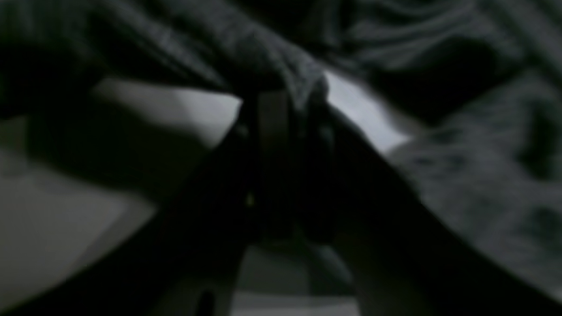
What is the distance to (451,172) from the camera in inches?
6.32

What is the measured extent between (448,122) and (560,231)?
0.079 meters

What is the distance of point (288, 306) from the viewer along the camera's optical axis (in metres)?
0.143

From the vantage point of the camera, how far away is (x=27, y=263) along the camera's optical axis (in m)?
0.130

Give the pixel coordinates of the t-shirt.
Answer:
(465,41)

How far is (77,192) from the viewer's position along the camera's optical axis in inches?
5.38

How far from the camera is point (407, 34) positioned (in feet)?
0.521

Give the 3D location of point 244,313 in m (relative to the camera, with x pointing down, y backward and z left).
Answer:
(0.059, -0.139, 0.014)

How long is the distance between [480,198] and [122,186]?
0.154m

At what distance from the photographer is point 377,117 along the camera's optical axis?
157mm

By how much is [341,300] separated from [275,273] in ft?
0.097

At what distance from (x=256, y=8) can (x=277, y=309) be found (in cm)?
12.2

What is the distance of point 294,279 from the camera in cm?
14.5

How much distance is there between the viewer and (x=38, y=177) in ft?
0.442

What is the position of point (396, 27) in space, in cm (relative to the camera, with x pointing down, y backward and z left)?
(-5.9, -15.8, -5.2)
